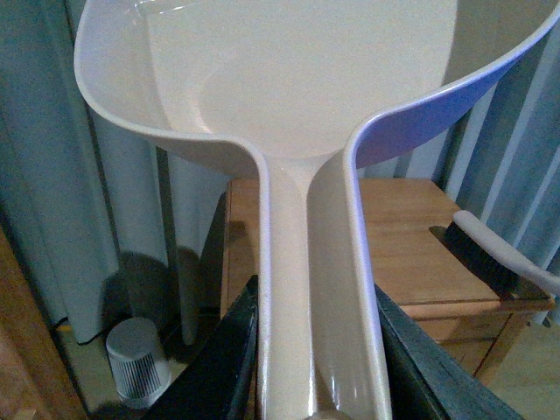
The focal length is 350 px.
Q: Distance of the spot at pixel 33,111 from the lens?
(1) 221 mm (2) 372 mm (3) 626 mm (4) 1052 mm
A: (3) 626 mm
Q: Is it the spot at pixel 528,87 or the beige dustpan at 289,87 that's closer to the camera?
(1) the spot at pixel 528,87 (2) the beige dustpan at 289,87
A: (2) the beige dustpan at 289,87
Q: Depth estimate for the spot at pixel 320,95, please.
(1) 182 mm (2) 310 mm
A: (1) 182 mm
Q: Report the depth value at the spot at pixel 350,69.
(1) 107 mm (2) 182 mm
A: (2) 182 mm
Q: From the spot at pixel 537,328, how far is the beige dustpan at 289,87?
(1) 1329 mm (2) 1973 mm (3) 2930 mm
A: (1) 1329 mm
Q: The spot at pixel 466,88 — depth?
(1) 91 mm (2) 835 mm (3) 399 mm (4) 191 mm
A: (1) 91 mm
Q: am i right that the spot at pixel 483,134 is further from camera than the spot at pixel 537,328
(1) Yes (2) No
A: (2) No
